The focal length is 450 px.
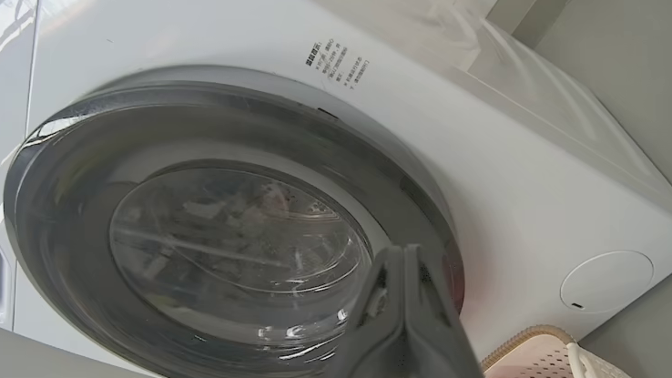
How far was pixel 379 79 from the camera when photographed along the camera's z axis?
358mm

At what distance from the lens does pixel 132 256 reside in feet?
1.679

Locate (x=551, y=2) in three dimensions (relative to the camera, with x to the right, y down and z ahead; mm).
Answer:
(465, -406, 918)

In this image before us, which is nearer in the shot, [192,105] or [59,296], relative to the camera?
[192,105]

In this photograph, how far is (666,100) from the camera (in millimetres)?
575

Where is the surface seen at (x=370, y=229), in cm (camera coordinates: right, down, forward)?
(3.0, 3.6, 39.2)

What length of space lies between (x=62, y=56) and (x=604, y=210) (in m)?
0.483

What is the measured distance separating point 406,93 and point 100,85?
24.3 centimetres

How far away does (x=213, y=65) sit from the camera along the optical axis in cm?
36.9

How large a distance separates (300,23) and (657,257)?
0.429 meters

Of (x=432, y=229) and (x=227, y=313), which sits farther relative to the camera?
(x=227, y=313)

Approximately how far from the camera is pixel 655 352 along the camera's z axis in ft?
1.487

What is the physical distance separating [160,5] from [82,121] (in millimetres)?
102

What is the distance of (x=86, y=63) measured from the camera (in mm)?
362

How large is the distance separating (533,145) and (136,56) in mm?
331

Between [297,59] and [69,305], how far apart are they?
374mm

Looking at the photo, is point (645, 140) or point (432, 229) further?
point (645, 140)

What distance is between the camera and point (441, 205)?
1.273ft

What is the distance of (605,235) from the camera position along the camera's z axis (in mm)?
426

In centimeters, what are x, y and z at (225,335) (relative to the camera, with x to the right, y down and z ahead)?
(-13.7, 18.4, 57.9)

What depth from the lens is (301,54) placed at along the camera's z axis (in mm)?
355
